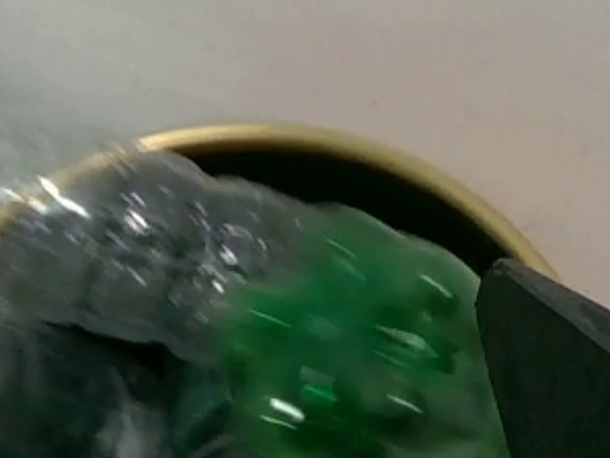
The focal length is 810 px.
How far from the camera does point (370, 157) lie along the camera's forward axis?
27.5 cm

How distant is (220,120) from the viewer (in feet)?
1.695

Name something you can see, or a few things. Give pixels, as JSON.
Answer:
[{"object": "clear bottle", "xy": [52, 224]}, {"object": "blurred green bottle", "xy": [378, 378]}]

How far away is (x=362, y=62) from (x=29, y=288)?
0.245 meters

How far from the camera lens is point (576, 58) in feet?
1.141

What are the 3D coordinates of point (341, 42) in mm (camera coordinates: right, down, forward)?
(19, -97, 414)

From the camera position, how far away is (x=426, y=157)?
0.438 metres

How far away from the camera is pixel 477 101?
39.3 cm

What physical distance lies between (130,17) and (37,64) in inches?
5.47

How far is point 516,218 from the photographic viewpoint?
43.2 cm

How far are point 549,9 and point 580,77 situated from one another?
0.034 meters

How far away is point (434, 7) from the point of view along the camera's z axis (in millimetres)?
369

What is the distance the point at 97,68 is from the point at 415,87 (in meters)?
0.255

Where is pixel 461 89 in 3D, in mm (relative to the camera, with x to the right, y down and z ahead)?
(75, -68, 393)

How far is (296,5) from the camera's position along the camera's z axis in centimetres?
41.4
